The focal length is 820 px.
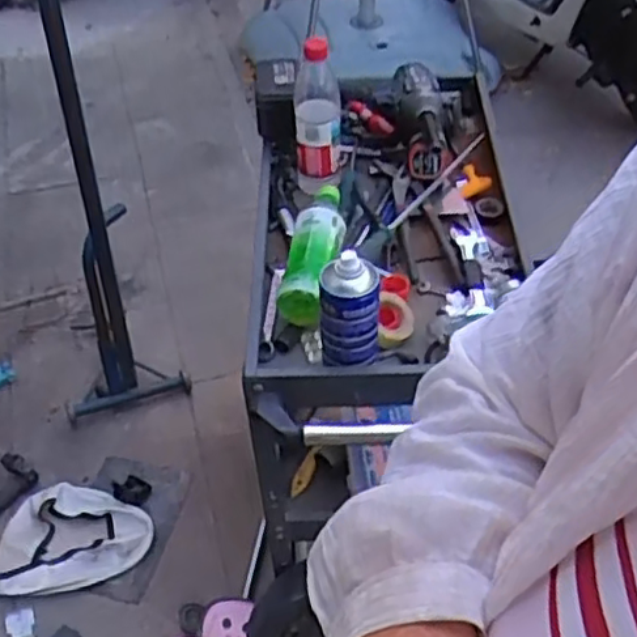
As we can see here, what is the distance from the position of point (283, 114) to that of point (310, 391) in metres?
0.538

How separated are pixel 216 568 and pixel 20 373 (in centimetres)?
72.7

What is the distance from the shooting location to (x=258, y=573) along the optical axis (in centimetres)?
156.8

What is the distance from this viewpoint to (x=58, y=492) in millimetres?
1641

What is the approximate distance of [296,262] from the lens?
101.9 centimetres

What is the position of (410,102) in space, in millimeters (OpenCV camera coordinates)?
(137, -323, 1249)

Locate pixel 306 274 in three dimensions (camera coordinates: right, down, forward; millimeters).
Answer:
(-15, -54, 1016)

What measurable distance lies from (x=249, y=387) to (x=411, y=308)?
25.5 centimetres

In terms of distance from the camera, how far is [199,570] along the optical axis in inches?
59.86

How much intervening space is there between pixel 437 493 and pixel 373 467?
2.862 feet

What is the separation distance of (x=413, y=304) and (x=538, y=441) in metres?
0.717

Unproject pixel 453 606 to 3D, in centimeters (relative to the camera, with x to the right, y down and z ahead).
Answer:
(4.9, 10.4, 29.2)

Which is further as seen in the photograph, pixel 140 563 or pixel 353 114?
pixel 140 563

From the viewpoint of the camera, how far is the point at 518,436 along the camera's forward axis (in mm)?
364

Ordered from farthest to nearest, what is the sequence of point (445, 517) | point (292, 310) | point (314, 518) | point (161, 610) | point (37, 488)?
1. point (37, 488)
2. point (161, 610)
3. point (314, 518)
4. point (292, 310)
5. point (445, 517)

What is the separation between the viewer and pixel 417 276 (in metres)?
1.142

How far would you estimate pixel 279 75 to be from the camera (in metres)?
1.281

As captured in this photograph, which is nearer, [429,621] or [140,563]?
[429,621]

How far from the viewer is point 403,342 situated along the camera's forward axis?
1.017m

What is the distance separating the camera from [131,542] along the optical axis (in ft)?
5.181

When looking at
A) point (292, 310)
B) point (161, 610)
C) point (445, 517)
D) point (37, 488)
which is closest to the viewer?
point (445, 517)

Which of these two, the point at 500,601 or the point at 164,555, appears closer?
the point at 500,601

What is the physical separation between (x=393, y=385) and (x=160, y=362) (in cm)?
107.9
